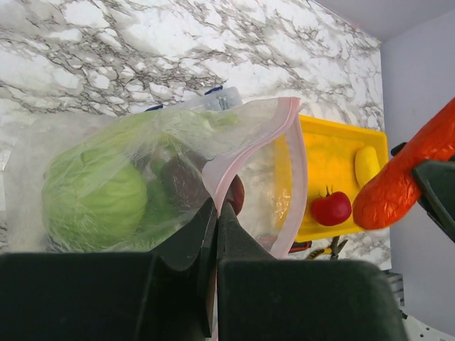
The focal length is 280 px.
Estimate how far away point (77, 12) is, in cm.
39.3
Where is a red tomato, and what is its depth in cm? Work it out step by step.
Location: (331, 209)
Endpoints: (327, 195), (334, 224)
Size in the image = sqrt((334 - 327)^2 + (224 - 195)^2) = 30 px
Real size: about 6.4 cm
Distance from the camera = focal length * real size / size in the image = 280 * 6.4 / 30 = 59.7 cm
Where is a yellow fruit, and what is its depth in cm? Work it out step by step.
Location: (367, 165)
Endpoints: (354, 169), (378, 163)
Size in the image = sqrt((378 - 354)^2 + (169 - 163)^2) = 25 px
Real size: about 6.1 cm
Distance from the camera = focal length * real size / size in the image = 280 * 6.1 / 25 = 68.3 cm
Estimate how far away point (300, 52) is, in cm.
66.3
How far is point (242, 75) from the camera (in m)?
0.56
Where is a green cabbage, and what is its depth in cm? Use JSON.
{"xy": [96, 202], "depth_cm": 21.7}
